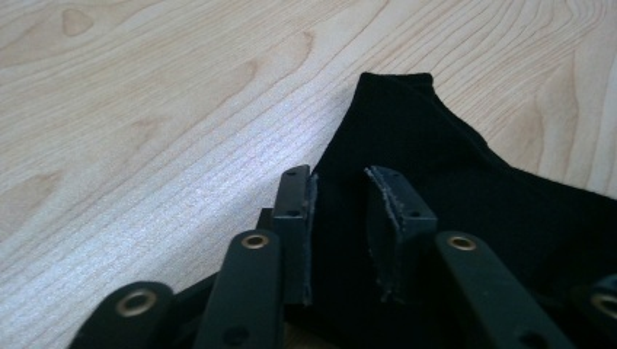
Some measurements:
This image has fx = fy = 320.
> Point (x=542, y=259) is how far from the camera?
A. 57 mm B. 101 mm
B. 101 mm
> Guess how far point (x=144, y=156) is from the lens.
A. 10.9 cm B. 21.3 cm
A. 10.9 cm
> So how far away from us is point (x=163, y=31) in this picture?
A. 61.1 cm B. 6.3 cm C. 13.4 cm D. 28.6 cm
C. 13.4 cm
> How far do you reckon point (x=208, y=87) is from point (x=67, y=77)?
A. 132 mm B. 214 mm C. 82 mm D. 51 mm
D. 51 mm
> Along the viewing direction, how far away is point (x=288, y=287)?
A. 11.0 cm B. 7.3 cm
B. 7.3 cm
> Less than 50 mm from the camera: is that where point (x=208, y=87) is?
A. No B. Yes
A. No
